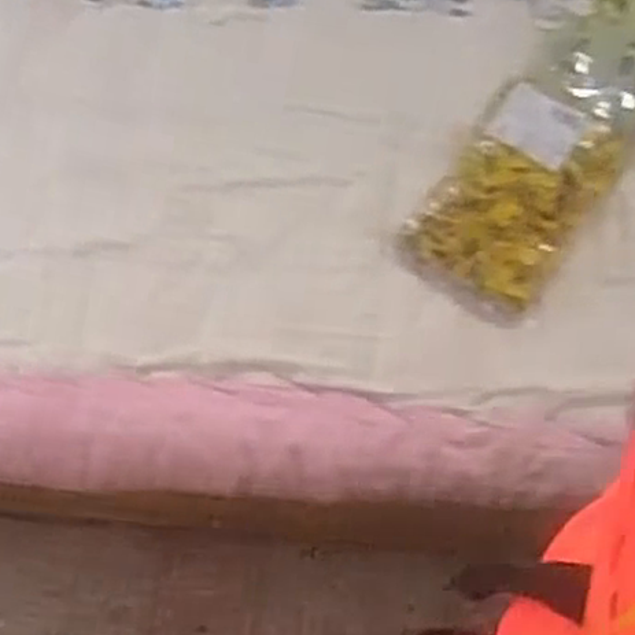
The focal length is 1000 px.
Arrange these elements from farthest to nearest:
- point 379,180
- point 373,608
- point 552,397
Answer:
point 373,608 > point 379,180 > point 552,397

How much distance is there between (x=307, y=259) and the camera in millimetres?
964

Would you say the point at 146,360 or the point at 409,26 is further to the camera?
the point at 409,26

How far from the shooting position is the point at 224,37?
3.527 ft

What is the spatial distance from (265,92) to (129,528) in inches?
25.52

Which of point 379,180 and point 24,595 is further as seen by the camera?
point 24,595

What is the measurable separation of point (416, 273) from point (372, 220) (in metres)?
0.072

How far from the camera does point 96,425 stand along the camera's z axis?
93.9cm

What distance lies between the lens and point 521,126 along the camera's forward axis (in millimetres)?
905

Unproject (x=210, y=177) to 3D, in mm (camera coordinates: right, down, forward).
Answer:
(-104, -138, 1005)

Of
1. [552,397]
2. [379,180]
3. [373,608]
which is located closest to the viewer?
[552,397]

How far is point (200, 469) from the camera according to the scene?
0.925 meters

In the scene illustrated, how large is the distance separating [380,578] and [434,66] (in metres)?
0.673

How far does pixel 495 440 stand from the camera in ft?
2.897

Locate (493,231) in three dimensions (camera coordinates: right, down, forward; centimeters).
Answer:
(16.0, -7.8, 89.8)

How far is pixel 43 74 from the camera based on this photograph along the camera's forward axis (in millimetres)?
1054

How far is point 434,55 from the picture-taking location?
103.6 centimetres

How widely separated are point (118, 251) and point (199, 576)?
0.550 metres

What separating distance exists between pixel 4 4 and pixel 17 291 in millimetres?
333

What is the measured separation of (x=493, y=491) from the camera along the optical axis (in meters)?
0.889

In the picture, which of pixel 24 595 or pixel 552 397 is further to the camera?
pixel 24 595

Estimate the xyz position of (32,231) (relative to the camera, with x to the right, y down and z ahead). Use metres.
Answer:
(-0.271, -0.082, 0.990)

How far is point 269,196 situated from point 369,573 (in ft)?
1.909
